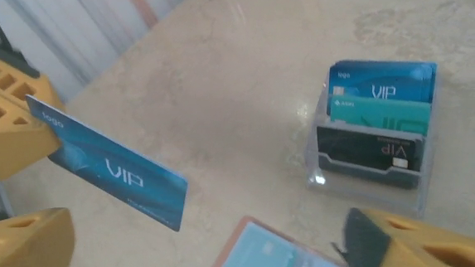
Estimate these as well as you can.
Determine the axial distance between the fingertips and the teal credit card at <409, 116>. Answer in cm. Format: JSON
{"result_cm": 19}
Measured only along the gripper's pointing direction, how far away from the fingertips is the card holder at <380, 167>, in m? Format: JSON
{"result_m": 0.18}
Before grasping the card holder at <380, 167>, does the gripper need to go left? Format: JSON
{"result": false}
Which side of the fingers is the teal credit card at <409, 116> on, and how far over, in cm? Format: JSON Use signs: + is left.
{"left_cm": -18}
